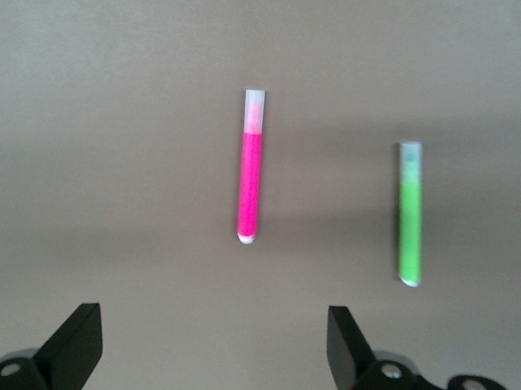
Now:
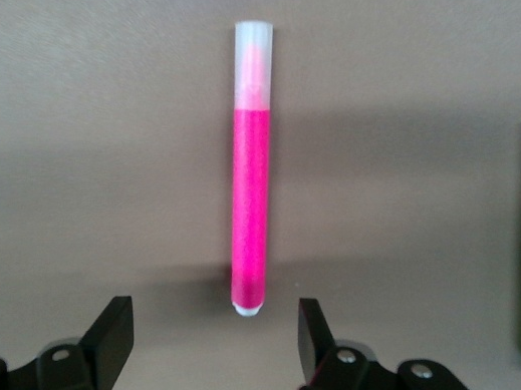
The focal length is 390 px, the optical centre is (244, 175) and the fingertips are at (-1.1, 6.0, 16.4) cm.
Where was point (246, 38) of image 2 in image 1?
[251, 98]
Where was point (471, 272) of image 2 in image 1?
[367, 224]
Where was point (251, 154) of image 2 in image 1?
[251, 156]
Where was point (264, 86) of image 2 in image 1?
[259, 121]
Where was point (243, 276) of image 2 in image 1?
[244, 221]
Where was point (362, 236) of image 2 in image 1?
[308, 201]
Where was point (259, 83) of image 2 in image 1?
[257, 120]
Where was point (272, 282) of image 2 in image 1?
[260, 225]
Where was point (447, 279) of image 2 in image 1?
[354, 228]
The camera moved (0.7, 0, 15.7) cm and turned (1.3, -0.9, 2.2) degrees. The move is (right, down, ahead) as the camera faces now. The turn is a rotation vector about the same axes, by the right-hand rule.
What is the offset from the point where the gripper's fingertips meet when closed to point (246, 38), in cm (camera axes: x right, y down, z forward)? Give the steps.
Same point in image 1: (251, 98)
Lens distortion: small
Without the rotation = (251, 98) rotated by (-1.3, 0.9, -2.2) degrees = (254, 107)
Parallax in y = 107 - 38 = 69 px
Pixels from centre = 107 - 175 = -68 px
Depth = (focal length * move down - pixels from centre * move ahead) / parallax = (390 * 0 - (-68) * 15.7) / 69 = (0 - (-1067.6)) / 69 = 1067.6 / 69 = 15.5 cm
Right of the camera = (x - centre x) * depth / focal length = (246 - 244) * 15.5 / 390 = 0.1 cm
Down from the camera = (y - centre y) * depth / focal length = (38 - 175) * 15.5 / 390 = -5.4 cm
Offset = (right, down, depth) - fingertips = (0.1, -5.4, 15.5) - (-1.1, 6.0, 16.4) = (1.2, -11.4, -0.9) cm
If I closed now, would that point be between the fingertips? no
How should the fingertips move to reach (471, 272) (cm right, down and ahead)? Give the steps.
Same point in image 1: (367, 224)
Lens distortion: small
Without the rotation = (367, 224) rotated by (-1.3, 0.9, -2.2) degrees = (376, 228)
Parallax in x = 376 - 471 = -95 px
Pixels from centre = 376 - 244 = 132 px
Depth = (focal length * move right - pixels from centre * move ahead) / parallax = (390 * 0.7 - 132 * 15.7) / (-95) = (273 - 2072.4) / (-95) = -1799.4 / (-95) = 18.9 cm
Right of the camera = (x - centre x) * depth / focal length = (471 - 244) * 18.9 / 390 = 11.0 cm
Down from the camera = (y - centre y) * depth / focal length = (272 - 175) * 18.9 / 390 = 4.7 cm
Offset = (right, down, depth) - fingertips = (11.0, 4.7, 18.9) - (-1.1, 6.0, 16.4) = (12.1, -1.3, 2.5) cm
If I closed now, would that point be between the fingertips? no
